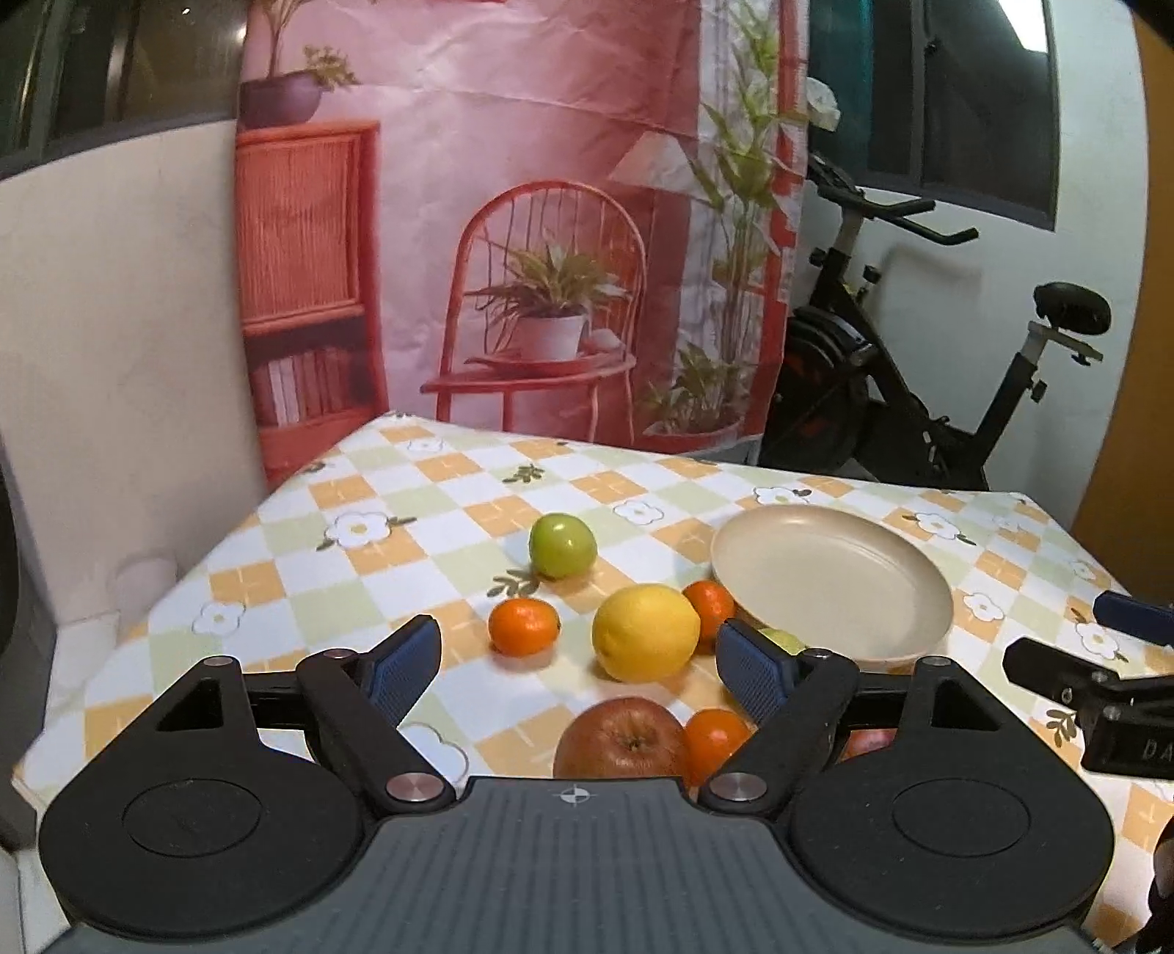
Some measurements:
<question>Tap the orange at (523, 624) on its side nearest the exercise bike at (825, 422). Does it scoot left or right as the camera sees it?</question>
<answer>left</answer>
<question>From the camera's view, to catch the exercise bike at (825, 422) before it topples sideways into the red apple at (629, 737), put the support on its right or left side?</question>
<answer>left</answer>
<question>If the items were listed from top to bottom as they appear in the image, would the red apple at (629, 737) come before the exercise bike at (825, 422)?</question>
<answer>no</answer>
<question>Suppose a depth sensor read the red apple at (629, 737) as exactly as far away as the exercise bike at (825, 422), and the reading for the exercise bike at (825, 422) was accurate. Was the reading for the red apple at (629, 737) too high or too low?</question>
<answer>too high</answer>
